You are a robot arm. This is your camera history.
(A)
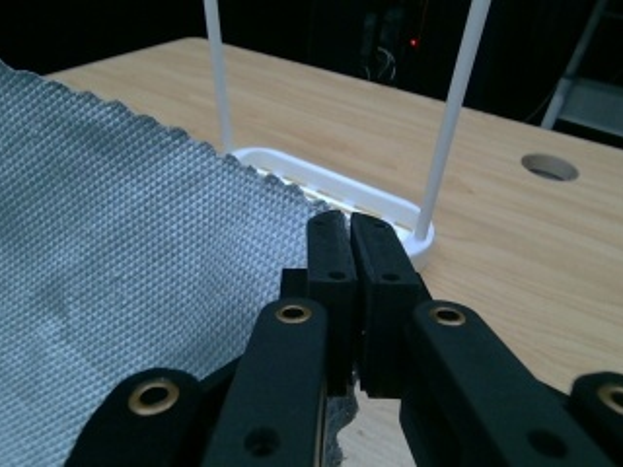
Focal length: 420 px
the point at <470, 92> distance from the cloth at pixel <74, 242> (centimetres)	157.1
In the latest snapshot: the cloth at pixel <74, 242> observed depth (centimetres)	16.1
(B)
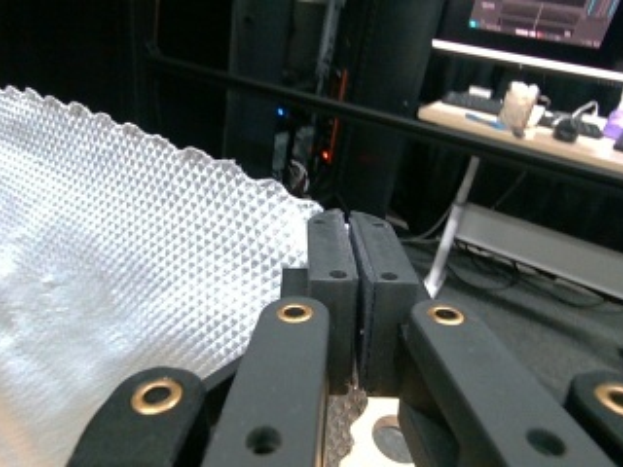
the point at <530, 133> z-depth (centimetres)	104.5
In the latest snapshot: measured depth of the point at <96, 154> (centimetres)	18.5
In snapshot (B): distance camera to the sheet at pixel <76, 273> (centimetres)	18.9
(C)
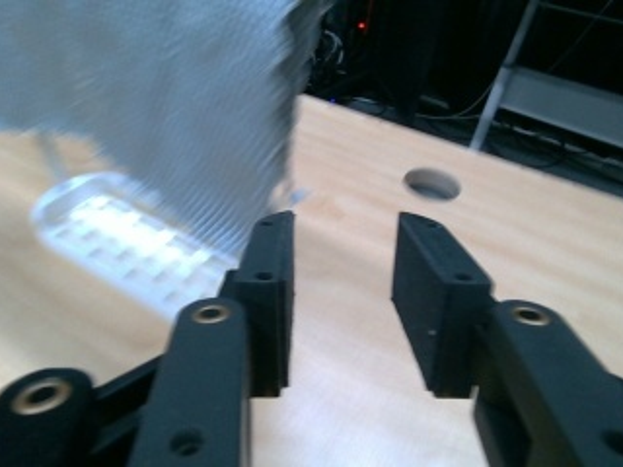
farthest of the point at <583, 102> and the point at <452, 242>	point at <583, 102>
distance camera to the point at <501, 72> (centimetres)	139.0
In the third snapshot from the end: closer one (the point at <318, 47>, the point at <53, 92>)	point at <53, 92>
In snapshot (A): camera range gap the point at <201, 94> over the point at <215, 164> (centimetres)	33.7
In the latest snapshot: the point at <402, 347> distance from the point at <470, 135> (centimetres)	175.8
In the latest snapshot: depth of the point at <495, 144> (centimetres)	177.3
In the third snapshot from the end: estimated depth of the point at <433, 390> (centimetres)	6.2
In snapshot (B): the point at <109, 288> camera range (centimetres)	18.3
